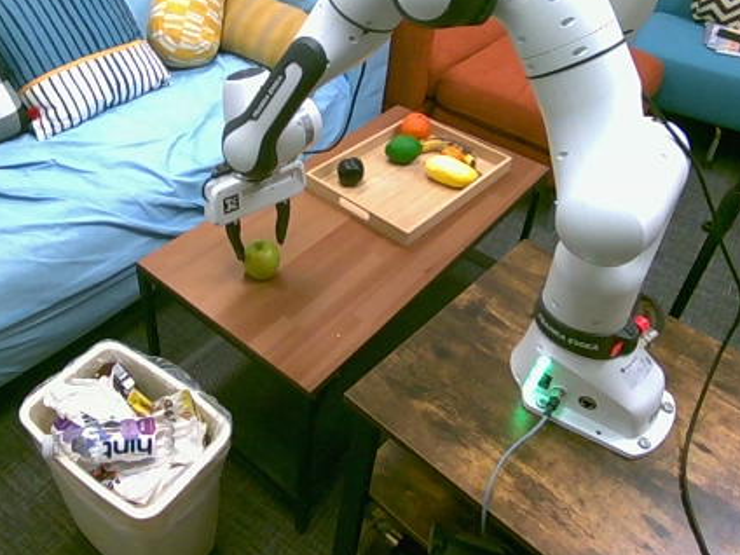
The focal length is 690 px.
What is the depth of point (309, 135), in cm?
109.0
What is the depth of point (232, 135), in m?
1.036
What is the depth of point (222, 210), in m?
1.189
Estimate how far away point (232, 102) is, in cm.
112.5
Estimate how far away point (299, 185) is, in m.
1.273
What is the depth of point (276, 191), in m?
1.246
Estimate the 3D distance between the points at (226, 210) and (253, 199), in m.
0.058
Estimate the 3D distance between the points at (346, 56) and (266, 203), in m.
0.387
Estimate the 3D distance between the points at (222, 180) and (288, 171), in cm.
13.3
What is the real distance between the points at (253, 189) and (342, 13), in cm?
40.9
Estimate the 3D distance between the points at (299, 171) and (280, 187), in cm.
4.6
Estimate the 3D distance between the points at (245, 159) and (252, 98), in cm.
13.3
